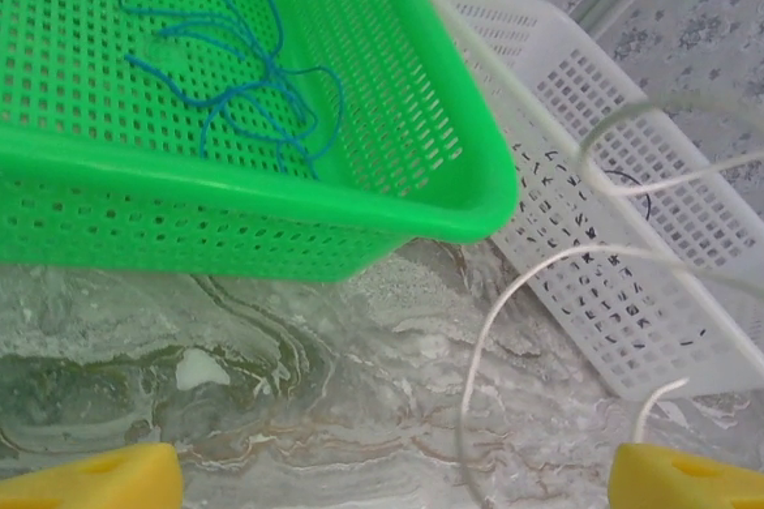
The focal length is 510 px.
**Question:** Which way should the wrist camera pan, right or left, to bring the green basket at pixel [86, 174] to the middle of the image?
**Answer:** left

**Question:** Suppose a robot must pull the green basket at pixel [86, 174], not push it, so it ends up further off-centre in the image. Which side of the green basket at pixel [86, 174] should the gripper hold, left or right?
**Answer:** left

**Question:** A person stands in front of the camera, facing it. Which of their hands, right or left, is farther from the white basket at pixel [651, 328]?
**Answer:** right

